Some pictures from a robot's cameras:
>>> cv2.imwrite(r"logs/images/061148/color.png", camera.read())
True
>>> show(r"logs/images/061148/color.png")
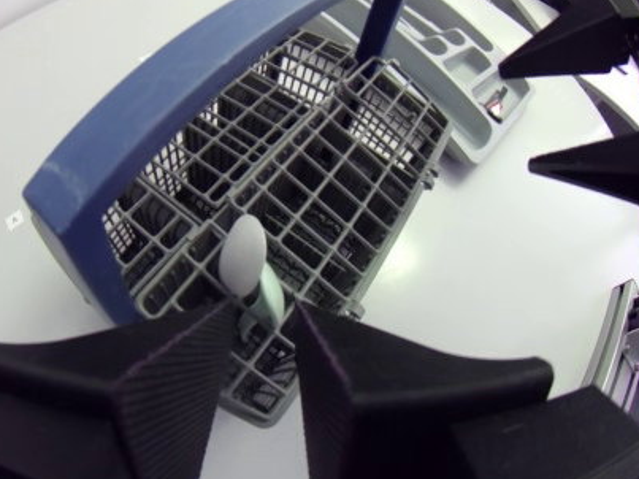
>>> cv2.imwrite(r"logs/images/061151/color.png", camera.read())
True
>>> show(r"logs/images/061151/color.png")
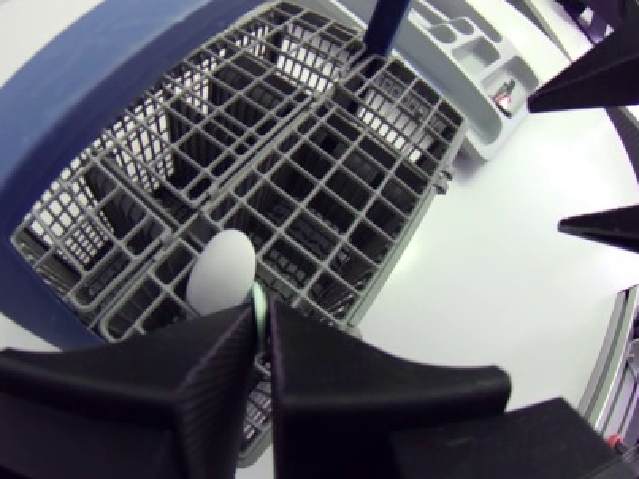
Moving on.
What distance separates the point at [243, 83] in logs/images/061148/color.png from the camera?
19 cm.
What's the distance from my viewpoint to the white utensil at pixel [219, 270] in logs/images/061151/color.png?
11 cm.
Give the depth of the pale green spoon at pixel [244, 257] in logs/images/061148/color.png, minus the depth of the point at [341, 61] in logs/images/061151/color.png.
-7 cm.
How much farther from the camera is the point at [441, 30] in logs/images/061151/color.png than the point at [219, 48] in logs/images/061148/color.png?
32 cm.
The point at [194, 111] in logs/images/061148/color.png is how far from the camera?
7 cm.
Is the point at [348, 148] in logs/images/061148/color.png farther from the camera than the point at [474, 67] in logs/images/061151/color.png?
No.
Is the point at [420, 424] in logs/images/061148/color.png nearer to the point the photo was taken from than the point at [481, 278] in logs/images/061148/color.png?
Yes.
